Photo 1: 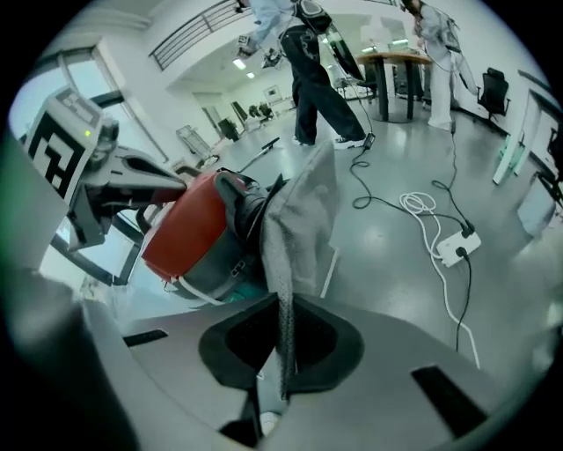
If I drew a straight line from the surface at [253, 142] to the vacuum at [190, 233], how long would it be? 270.2 centimetres.
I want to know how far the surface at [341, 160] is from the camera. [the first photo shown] 81.9 centimetres.
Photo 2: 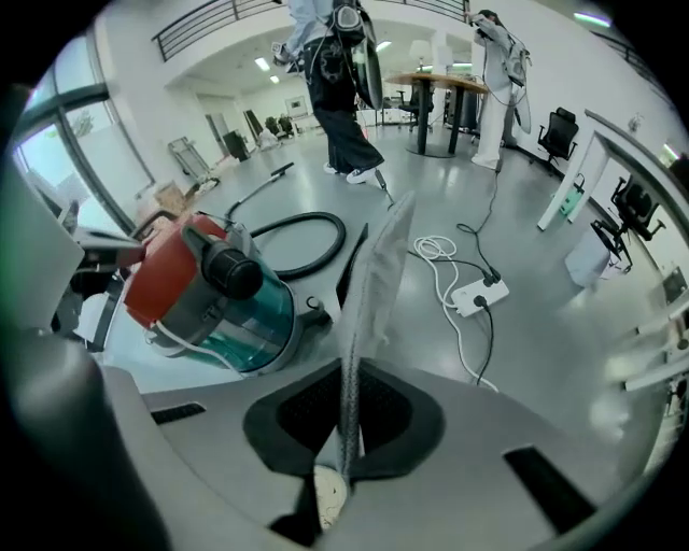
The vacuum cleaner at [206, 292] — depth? 18.2 centimetres.
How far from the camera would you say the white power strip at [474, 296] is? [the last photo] 46.0 centimetres.
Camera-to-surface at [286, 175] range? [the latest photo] 138.7 centimetres.
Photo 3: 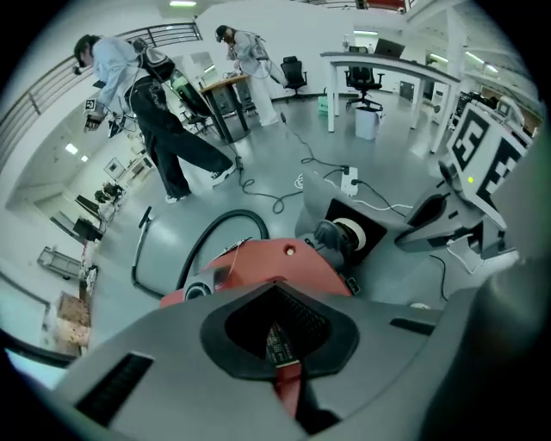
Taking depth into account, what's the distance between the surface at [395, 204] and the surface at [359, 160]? 43.2 centimetres.
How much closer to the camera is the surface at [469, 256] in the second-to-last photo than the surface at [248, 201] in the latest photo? 22.8 centimetres.
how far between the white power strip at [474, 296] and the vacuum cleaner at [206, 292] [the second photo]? 67.2 centimetres.
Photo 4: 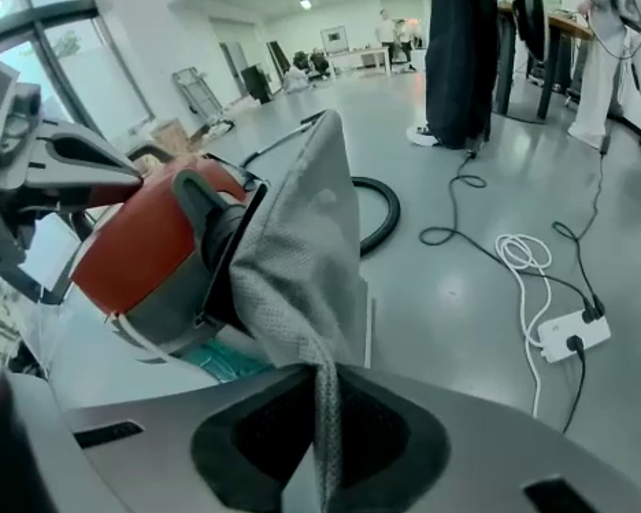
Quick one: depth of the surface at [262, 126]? 196.7 centimetres.
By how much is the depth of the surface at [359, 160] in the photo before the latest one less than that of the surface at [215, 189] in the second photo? 100.4 centimetres.
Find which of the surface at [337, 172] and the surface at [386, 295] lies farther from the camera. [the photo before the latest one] The surface at [337, 172].
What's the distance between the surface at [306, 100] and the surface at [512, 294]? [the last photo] 299.9 centimetres.
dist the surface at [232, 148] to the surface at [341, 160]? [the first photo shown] 283.4 centimetres.
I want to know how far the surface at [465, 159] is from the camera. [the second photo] 124.6 centimetres.
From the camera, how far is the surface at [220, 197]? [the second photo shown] 151.4 centimetres.
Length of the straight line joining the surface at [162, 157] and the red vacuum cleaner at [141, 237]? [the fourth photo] 11.9 centimetres.
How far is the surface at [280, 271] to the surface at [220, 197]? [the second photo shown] 178.9 centimetres.
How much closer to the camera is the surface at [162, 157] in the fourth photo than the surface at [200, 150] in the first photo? 252.7 centimetres.
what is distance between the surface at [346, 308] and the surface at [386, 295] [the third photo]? 49.3 centimetres.
